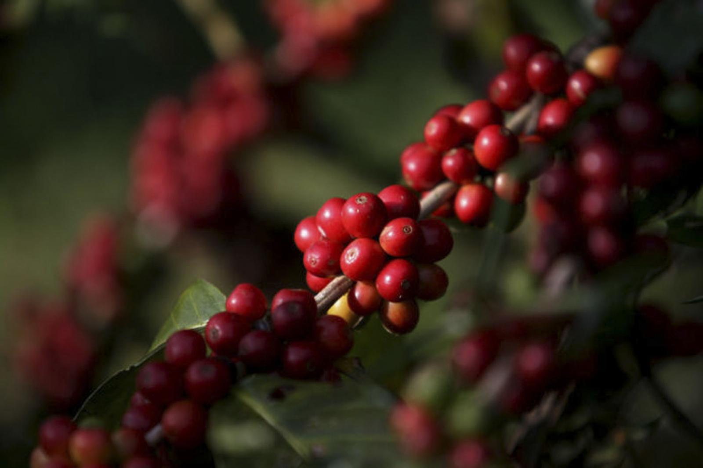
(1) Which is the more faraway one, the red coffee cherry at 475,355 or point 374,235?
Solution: point 374,235
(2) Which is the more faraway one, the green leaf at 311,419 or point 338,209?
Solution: point 338,209
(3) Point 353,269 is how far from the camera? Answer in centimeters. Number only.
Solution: 33.1
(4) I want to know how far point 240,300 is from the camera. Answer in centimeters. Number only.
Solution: 33.2
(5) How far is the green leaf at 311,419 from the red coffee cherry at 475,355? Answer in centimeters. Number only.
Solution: 4.9
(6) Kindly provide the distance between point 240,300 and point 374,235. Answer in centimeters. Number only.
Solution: 4.7
